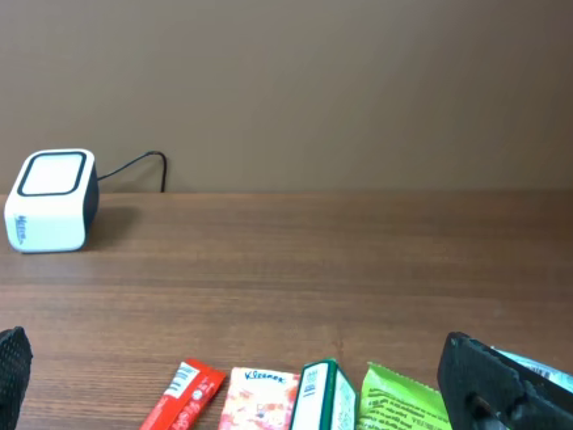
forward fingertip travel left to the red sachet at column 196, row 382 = 0.153 meters.
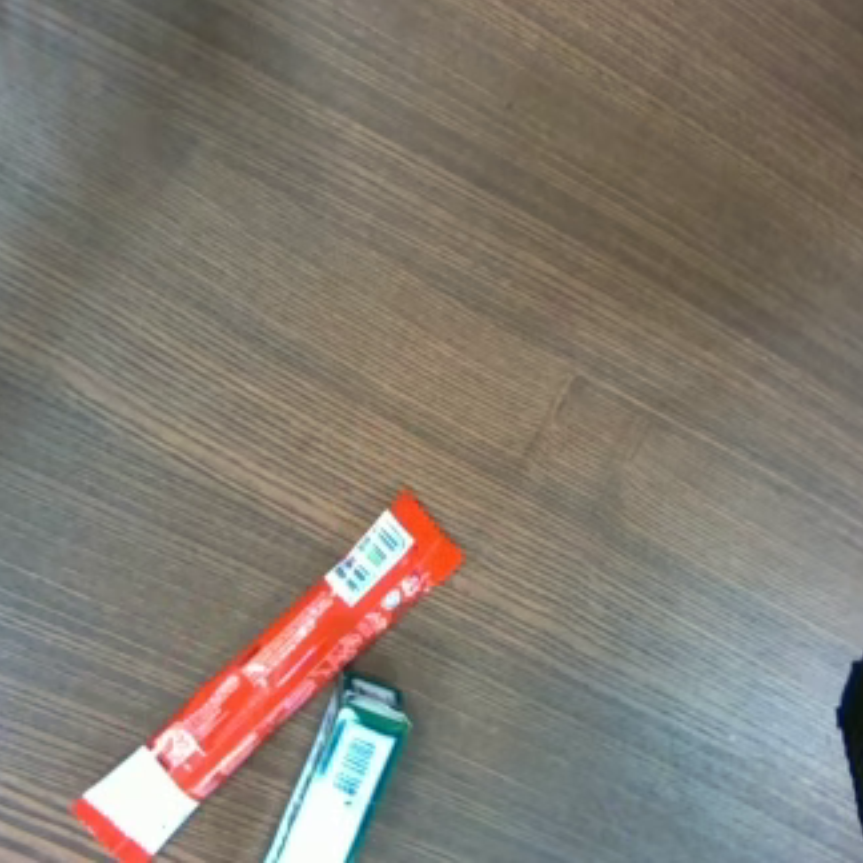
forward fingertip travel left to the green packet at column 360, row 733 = 0.132 meters.
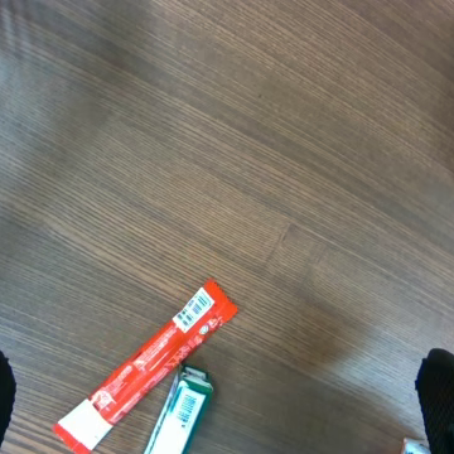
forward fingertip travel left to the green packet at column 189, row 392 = 0.132 meters.
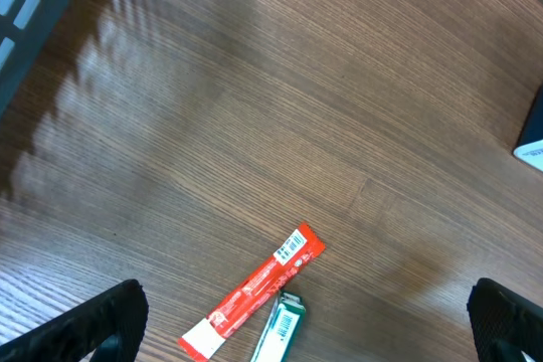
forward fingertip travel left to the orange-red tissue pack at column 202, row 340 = 0.132 meters.
